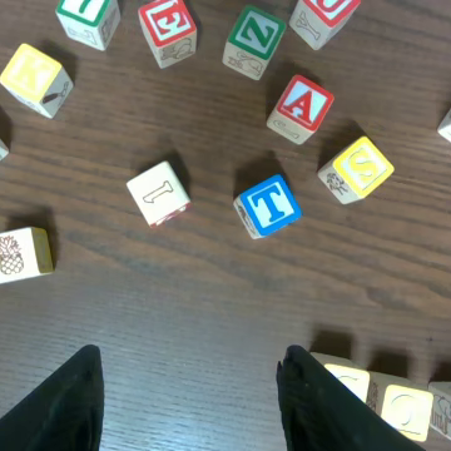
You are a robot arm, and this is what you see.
I need the width of the yellow block at pixel [30, 73]. [mm] Digits only. Answer: 29
Measure the straight-line distance from the yellow block at pixel [30, 73] to the pineapple block at pixel [16, 248]. [mm] Digits only. Answer: 111
What would you say the width of the red-edged block at pixel [298, 114] is in mm? Digits only. Answer: 29
I'd like the distance from the camera to the pineapple block at pixel [16, 248]. [mm] Digits only. Answer: 247
